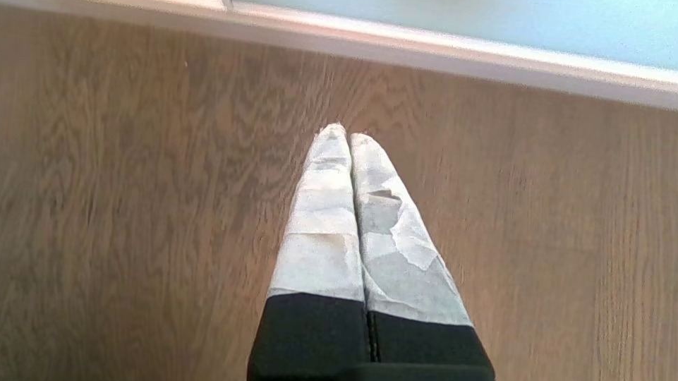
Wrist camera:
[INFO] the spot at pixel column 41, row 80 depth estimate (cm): 62.6
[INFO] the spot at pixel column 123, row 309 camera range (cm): 61.3
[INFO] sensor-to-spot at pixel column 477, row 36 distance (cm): 58.4
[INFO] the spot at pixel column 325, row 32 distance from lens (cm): 60.3
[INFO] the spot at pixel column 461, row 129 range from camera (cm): 67.8
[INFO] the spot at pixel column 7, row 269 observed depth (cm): 60.3
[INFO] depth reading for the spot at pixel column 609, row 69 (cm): 61.7
